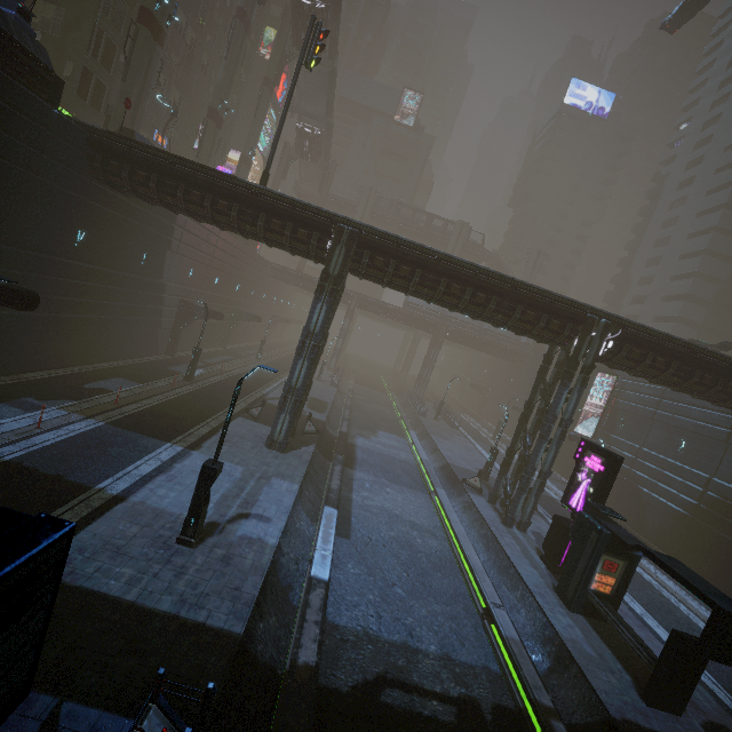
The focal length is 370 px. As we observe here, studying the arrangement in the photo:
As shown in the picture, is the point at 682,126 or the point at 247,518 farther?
the point at 682,126

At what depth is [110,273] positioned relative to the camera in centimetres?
2142

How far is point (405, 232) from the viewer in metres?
65.7

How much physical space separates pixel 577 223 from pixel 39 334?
88.7 meters

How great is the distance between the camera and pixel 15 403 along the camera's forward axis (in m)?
15.0

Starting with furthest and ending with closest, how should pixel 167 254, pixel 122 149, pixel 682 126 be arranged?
1. pixel 682 126
2. pixel 167 254
3. pixel 122 149

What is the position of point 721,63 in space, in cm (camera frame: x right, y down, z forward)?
(5376, -4580, 5541)

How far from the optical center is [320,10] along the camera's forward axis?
3738 cm

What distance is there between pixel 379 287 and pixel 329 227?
60380 mm

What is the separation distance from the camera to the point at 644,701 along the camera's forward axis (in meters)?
10.7

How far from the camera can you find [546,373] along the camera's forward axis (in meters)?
21.6

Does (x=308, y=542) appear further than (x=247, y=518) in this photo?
Yes

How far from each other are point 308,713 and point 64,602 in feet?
18.6

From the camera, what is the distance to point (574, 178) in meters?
75.7

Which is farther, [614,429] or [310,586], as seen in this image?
[614,429]

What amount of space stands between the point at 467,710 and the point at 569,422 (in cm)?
1385

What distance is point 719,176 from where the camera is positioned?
48.6 m

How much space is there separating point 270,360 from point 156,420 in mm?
27805

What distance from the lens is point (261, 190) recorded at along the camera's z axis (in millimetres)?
17266

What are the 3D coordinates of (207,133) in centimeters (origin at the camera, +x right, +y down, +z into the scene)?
(-1477, -2170, 3412)

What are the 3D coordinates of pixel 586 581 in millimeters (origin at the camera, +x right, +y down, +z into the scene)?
(8323, 8150, 13836)

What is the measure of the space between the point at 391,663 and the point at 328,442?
53.9 ft

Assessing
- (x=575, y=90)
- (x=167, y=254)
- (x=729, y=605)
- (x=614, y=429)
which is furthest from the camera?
(x=575, y=90)
